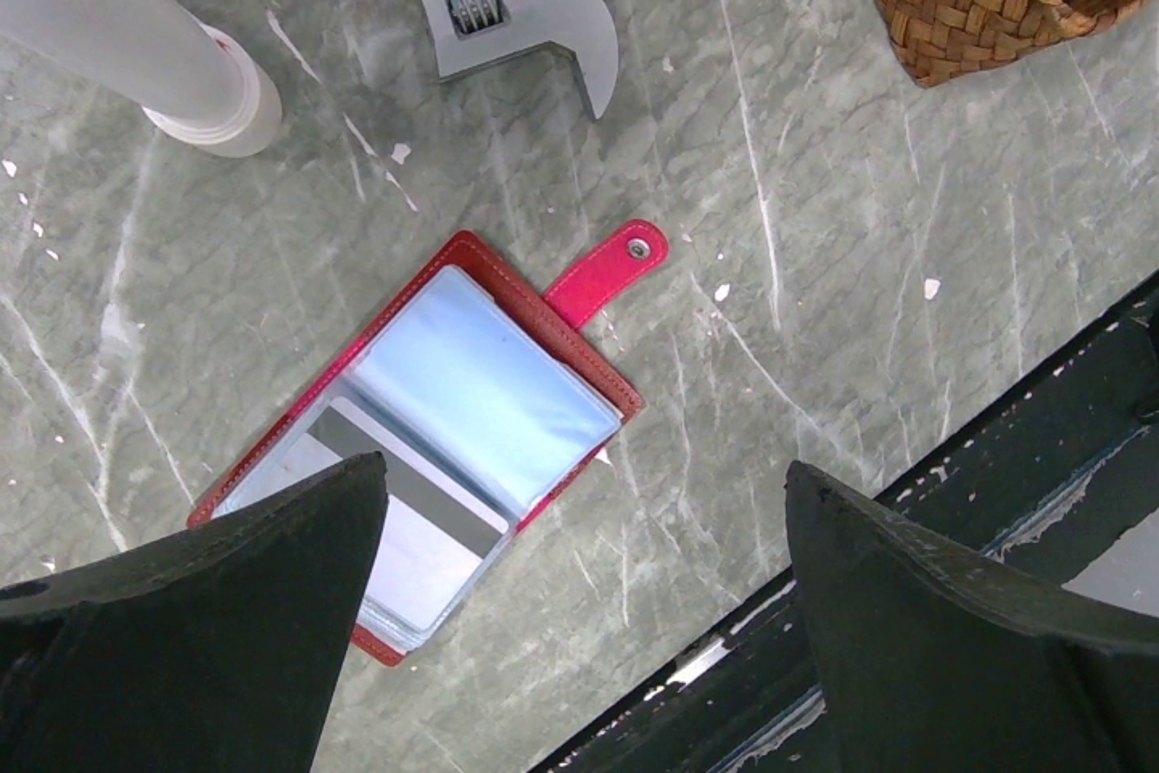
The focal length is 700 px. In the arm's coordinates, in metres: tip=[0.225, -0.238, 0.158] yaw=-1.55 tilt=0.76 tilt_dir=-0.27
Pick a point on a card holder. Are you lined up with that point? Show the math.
Card holder: pixel (469, 358)
Spot straight below the gripper: (512, 382)
Gap right in the picture: about -0.017 m
Gap up in the picture: about 0.010 m
Picture right, in the arm's axes = (cos(yaw), sin(yaw)) = (cos(-1.55), sin(-1.55)) = (0.021, -1.000)
Picture up, in the arm's axes = (-sin(yaw), cos(yaw)) = (1.000, 0.021)
Move = gap right * picture right + gap up * picture up = -0.017 * (0.021, -1.000) + 0.010 * (1.000, 0.021) = (0.010, 0.017) m
Goal = tip + move = (0.225, -0.238) + (0.010, 0.017) = (0.235, -0.221) m
Length of the move = sqrt(0.010^2 + 0.017^2) = 0.01972 m
Lined up (within 0.02 m)? 0.01972 < 0.02, so yes
